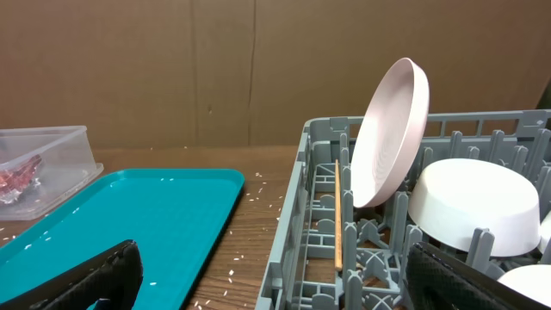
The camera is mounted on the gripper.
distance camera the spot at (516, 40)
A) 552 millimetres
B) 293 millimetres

A)

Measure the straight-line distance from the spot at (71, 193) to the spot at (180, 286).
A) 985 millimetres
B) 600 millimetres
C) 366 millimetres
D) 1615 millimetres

C)

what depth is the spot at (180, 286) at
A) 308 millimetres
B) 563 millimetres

A)

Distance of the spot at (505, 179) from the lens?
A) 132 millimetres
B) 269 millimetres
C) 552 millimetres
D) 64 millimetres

B)

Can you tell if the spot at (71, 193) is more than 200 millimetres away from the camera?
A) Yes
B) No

A)

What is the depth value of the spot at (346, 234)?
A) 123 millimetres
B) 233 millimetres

B)

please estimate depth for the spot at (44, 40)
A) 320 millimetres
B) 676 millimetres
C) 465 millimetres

B)

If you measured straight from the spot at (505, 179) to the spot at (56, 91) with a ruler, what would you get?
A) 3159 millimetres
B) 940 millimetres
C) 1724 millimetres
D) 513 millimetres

B)

